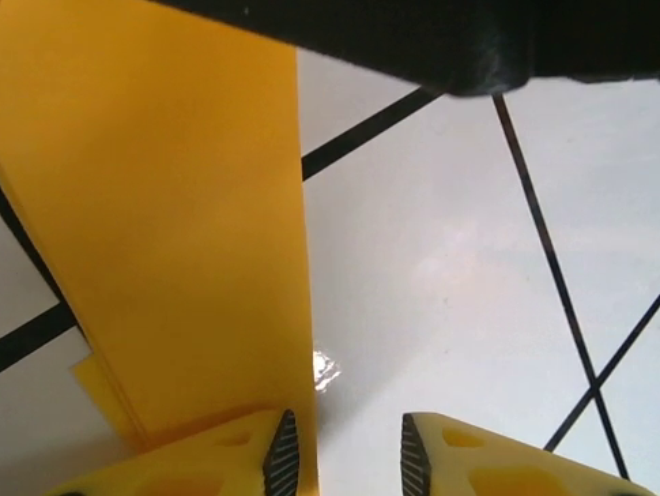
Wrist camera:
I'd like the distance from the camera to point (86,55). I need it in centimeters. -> The camera is 7.6cm from point (86,55).
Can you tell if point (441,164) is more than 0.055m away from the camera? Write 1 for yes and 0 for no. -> 1
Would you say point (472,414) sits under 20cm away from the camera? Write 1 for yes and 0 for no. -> 1
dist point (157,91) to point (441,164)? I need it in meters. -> Somewhere around 0.062m.
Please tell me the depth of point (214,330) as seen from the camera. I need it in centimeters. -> Estimated at 9.0cm.
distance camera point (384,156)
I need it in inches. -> 4.2in or so.
